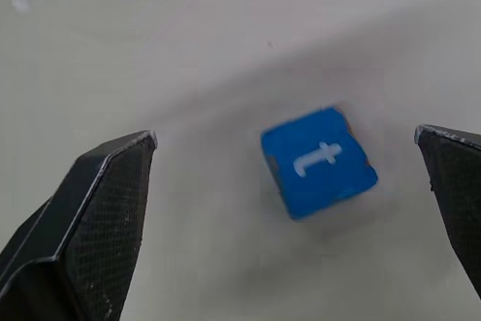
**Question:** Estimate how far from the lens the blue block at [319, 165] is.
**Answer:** 11.4 centimeters

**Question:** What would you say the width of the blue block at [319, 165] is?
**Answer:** 2.7 centimeters

